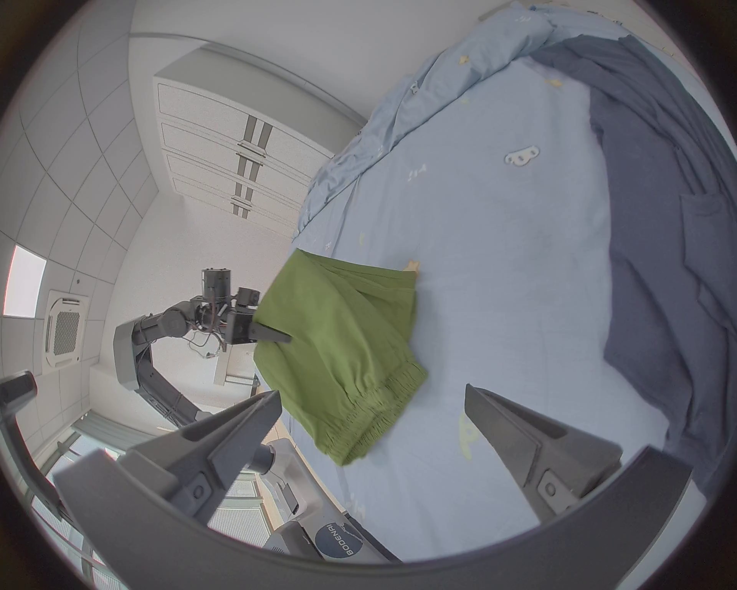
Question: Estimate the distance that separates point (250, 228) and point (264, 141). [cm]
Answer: Roughly 152.7 cm.

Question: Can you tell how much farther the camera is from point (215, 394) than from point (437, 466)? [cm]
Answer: It's 252.6 cm deeper.

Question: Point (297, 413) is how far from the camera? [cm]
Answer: Its depth is about 25.4 cm.

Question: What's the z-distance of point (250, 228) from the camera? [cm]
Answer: About 235.4 cm from the camera.

